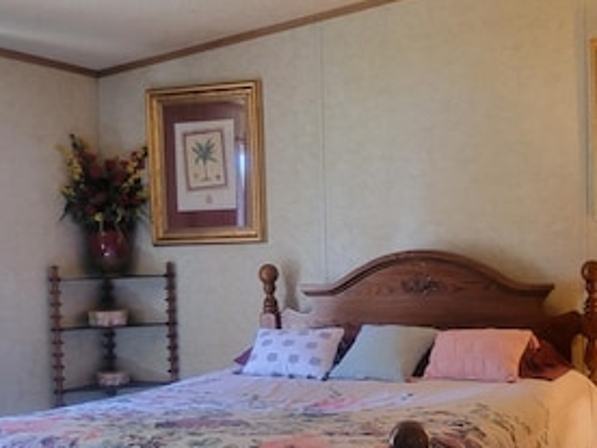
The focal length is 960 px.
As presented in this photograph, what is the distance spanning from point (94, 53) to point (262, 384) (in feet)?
6.82

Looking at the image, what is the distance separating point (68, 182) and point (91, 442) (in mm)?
2643

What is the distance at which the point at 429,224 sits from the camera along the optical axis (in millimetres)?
4567

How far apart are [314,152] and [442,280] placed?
3.19ft

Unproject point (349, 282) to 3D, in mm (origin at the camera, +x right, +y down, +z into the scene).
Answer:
(248, 284, 4642)

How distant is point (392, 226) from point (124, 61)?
69.4 inches

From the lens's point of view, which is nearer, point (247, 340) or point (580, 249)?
point (580, 249)

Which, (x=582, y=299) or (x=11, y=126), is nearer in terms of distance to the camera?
(x=582, y=299)

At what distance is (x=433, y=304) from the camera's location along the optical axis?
4414mm

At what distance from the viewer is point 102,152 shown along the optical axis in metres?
5.48

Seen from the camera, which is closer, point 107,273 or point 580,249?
point 580,249

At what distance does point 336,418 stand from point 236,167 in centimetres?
224

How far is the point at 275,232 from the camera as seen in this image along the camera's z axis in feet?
16.3

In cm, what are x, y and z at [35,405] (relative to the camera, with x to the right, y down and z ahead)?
(-132, 93, 503)

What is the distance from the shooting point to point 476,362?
3.92 metres

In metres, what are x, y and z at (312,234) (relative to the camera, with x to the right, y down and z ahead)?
(0.08, 0.06, 4.88)

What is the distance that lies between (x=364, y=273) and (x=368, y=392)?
3.19 feet

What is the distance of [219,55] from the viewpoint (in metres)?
5.17

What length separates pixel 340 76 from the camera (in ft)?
15.8

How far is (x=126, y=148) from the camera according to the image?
5.43m

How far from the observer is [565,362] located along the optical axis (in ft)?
13.4
